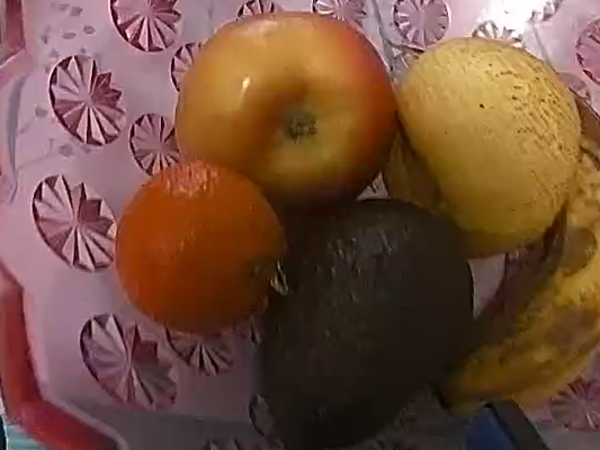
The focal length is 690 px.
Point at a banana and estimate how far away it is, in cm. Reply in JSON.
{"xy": [558, 299], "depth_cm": 19.4}
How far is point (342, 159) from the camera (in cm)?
19.7
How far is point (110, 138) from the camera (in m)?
0.213
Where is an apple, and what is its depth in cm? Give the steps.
Location: (284, 96)
Edges: (196, 55), (387, 150)
Apparent span = √((387 - 196)² + (150 - 55)²) = 213 px
Actual span ≈ 6.2 cm
Distance from the camera = focal length · actual span / apparent span = 690 · 6.2 / 213 = 20.1 cm
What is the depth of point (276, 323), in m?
0.173
